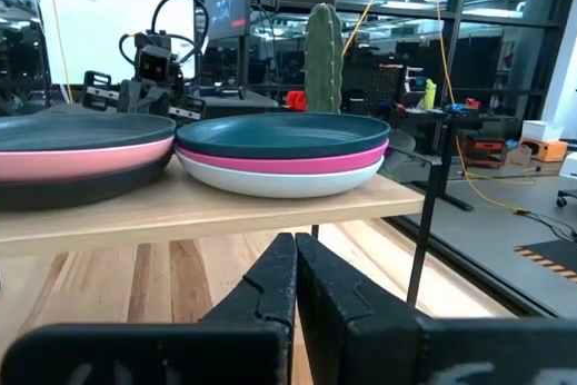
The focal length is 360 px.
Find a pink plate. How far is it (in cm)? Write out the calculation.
Location: (350, 161)
Edge pixels: (197, 162), (382, 156)
Span in pixels = sqrt((382 - 197)**2 + (162 - 156)**2) = 185 px
True span ~ 14.6 cm
Distance = focal length * true span / span in pixels = 360 * 14.6 / 185 = 28.4 cm
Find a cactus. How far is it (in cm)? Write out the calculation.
Location: (324, 30)
Edge pixels: (305, 57), (341, 57)
Span in pixels = 341 - 305 = 36 px
True span ~ 6.3 cm
Distance = focal length * true span / span in pixels = 360 * 6.3 / 36 = 63.0 cm
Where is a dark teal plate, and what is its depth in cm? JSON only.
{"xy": [306, 135], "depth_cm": 39.5}
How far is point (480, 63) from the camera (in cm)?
427.7
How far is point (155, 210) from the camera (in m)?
0.259
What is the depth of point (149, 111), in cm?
53.4
